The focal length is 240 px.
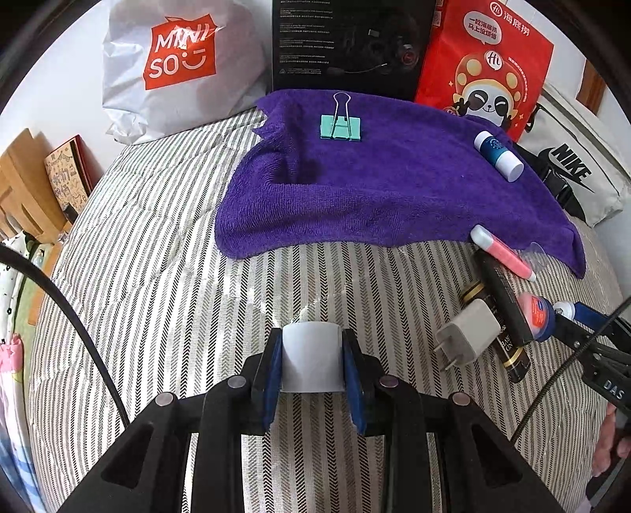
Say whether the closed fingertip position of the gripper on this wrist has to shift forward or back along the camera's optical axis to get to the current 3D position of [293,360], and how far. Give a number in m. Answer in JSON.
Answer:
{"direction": "back", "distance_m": 0.036}

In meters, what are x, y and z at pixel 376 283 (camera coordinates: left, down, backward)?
(-0.040, 0.006, -0.146)

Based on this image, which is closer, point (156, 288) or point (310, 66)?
point (156, 288)

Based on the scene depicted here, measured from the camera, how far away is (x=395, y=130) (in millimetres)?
248

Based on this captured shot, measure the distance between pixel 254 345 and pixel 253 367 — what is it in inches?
1.54

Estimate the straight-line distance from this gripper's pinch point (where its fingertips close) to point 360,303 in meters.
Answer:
0.04

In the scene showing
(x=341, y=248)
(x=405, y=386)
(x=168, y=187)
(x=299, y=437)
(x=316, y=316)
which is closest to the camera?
(x=405, y=386)

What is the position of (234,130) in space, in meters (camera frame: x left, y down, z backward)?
(0.093, -0.172, -0.245)

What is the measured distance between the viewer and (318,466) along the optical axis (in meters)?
0.09

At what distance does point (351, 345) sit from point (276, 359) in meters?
0.03

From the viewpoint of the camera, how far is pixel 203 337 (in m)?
0.12

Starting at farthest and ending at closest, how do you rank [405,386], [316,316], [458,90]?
[458,90]
[316,316]
[405,386]

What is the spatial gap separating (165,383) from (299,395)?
7.6cm

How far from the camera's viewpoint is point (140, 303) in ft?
0.43

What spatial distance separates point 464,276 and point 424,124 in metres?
0.23

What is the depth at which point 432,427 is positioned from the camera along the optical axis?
0.06 metres

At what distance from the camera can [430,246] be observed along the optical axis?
162 millimetres

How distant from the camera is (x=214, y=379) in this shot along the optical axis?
113mm

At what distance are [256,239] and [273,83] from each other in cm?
25.9

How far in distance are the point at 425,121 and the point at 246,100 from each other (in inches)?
9.57

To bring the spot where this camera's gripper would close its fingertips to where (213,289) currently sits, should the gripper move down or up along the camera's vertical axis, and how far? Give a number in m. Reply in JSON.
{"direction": "up", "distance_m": 0.025}

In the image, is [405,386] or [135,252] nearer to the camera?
[405,386]

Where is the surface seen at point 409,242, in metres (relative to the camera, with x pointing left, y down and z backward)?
(-0.069, -0.022, -0.159)

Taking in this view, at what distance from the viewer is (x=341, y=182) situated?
7.30 inches

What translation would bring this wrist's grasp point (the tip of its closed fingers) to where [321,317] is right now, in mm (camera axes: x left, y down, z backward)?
(-6, -10, -4)

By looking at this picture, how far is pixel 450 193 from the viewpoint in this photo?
191mm
